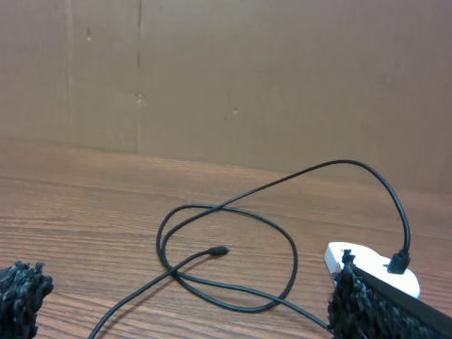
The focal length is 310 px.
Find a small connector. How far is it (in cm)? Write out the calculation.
Position in the image: (401, 259)
Endpoints: (393, 273), (404, 251)
Size in the image = √((404 - 393)² + (273 - 251)²) = 25 px
Actual size ≈ 2.4 cm
Depth = focal length · actual size / size in the image = 310 · 2.4 / 25 = 29.8 cm
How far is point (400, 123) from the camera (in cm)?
56.2
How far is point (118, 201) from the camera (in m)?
0.48
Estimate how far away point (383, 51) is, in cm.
52.0
